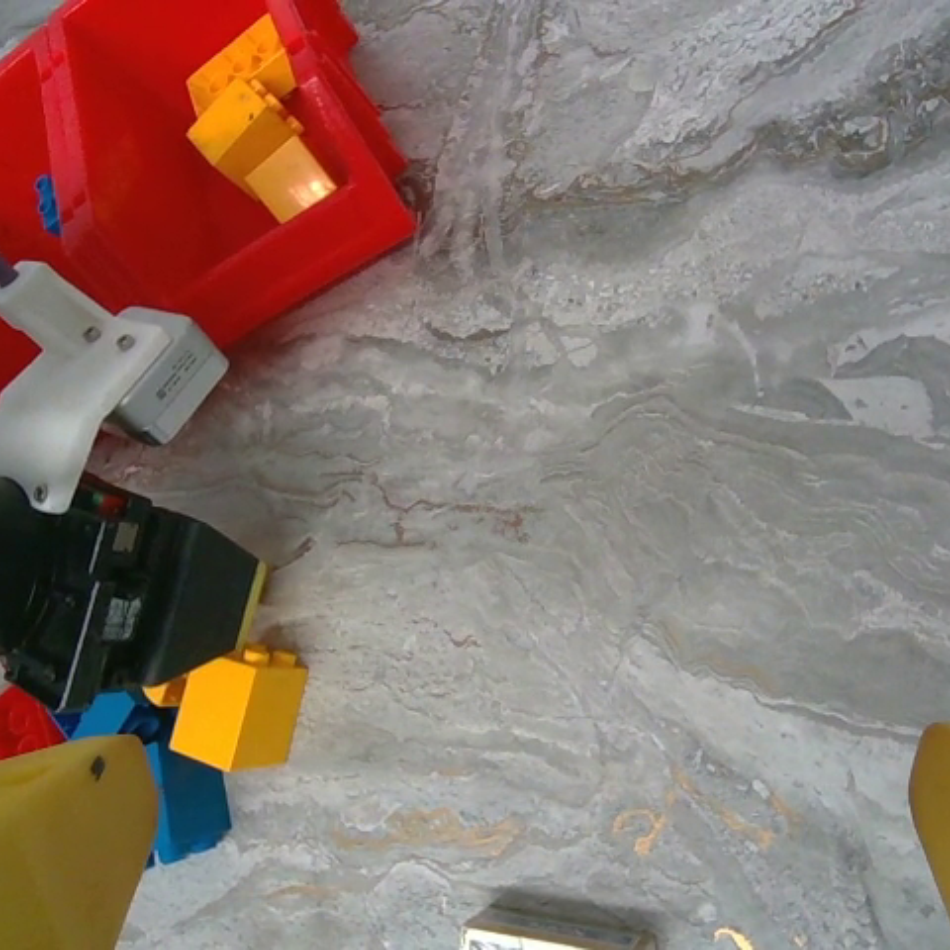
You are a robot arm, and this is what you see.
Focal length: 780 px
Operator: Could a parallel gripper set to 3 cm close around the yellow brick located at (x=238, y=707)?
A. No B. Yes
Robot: A
